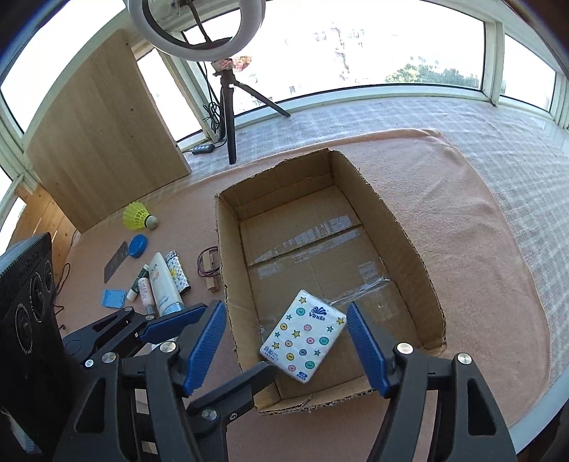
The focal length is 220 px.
<question>Say the depth of the white tube @ column 162, row 284.
(A) 1.1 inches (B) 4.9 inches (C) 10.6 inches (D) 2.3 inches</question>
<answer>C</answer>
<question>Figure out the depth difference between the pink cloth @ column 462, row 231 and the closer white tissue pack @ column 302, row 341
(A) 2.9 inches (B) 1.5 inches</question>
<answer>B</answer>
<question>What depth does the camera see the blue square card @ column 114, row 297 at?
(A) 2.8 inches (B) 27.3 inches (C) 6.0 inches (D) 12.7 inches</question>
<answer>D</answer>
<question>For this image, determine the depth of the point at column 324, row 261.
(A) 6.0 inches (B) 3.6 inches (C) 10.0 inches (D) 2.2 inches</question>
<answer>C</answer>
<question>Compute the norm of the vector from the white tissue pack @ column 302, row 341 to the pink cloth @ column 462, row 231.
(A) 42.6 inches (B) 20.3 inches (C) 9.7 inches (D) 89.1 inches</question>
<answer>C</answer>
<question>Is it the case that the patterned lighter @ column 178, row 272 is closer to the camera than the yellow shuttlecock @ column 139, row 216?
(A) Yes (B) No</question>
<answer>A</answer>
<question>which is deeper the blue lid @ column 138, row 246 or the brown cardboard box @ column 379, row 231
(A) the brown cardboard box (B) the blue lid</question>
<answer>B</answer>
